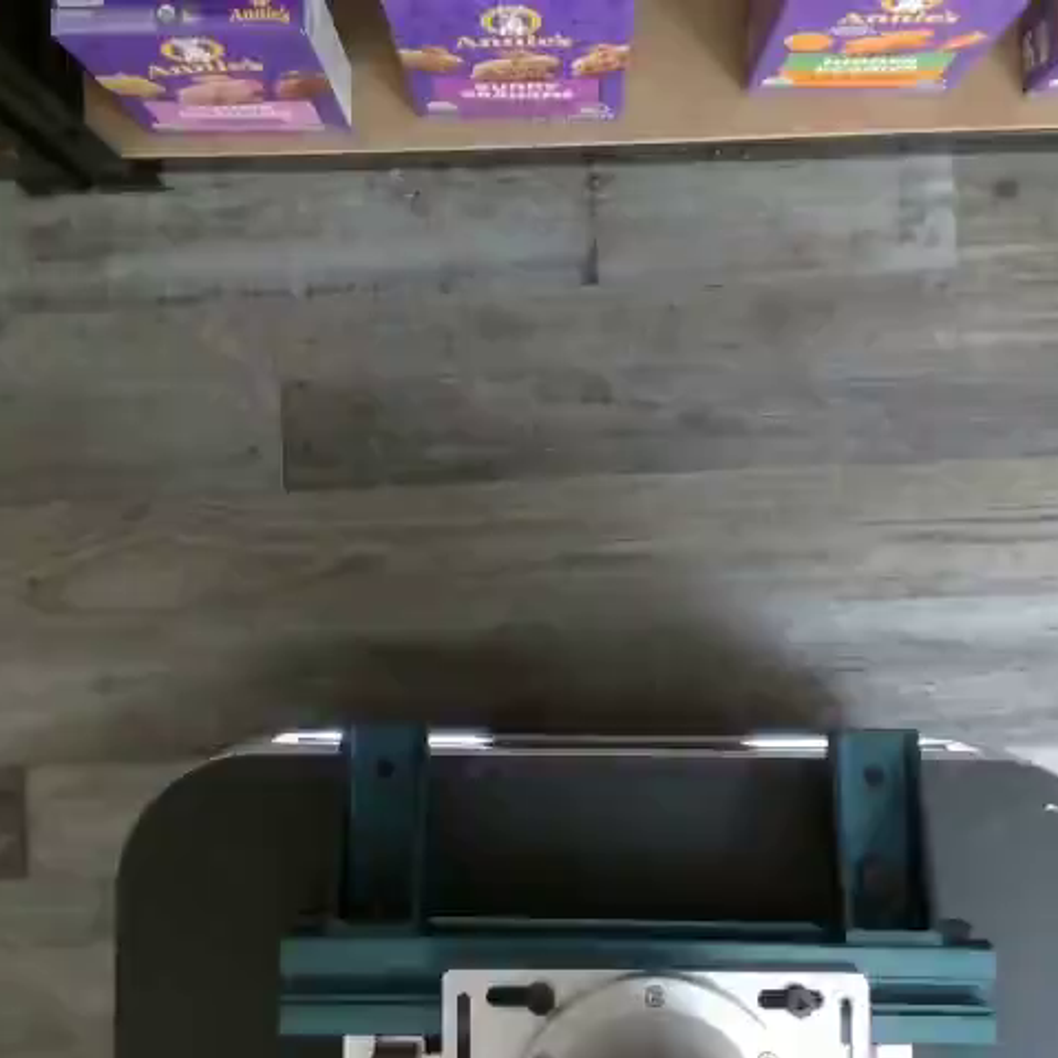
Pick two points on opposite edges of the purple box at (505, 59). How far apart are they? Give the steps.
Real size: about 13.7 cm
Edge pixels: (400, 59), (628, 59)
Size in pixels = 628 - 400 = 228 px
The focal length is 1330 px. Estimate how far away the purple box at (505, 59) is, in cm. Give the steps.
Distance = focal length * real size / size in pixels = 1330 * 13.7 / 228 = 79.9 cm
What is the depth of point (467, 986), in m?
0.571
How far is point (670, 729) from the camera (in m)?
0.979
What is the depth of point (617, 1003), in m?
0.550
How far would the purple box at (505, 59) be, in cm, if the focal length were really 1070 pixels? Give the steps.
Distance = focal length * real size / size in pixels = 1070 * 13.7 / 228 = 64.3 cm
